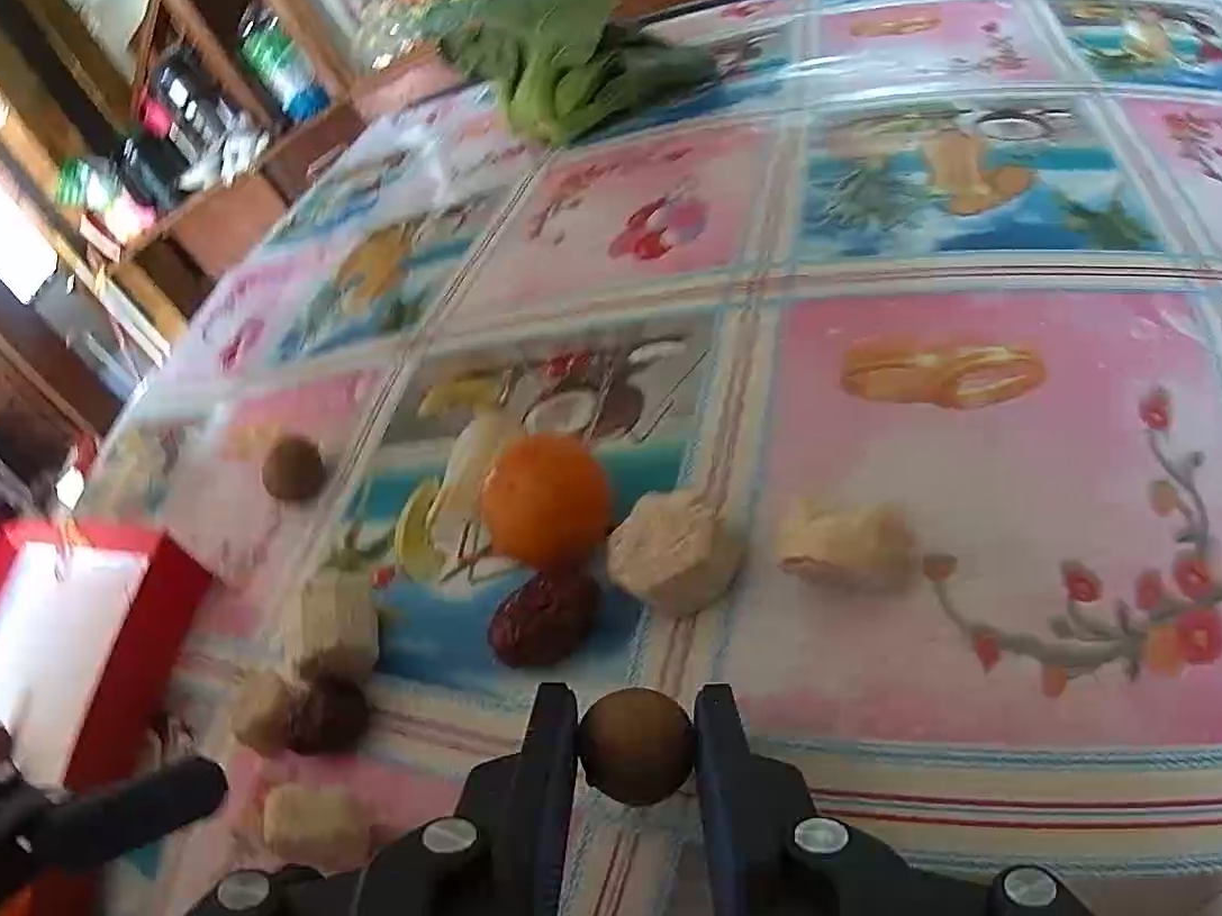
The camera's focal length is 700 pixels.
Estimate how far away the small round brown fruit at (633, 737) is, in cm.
11.8
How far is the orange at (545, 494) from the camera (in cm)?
16.6
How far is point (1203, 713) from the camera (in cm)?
9.4
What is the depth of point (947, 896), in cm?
6.7
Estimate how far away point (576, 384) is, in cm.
21.3
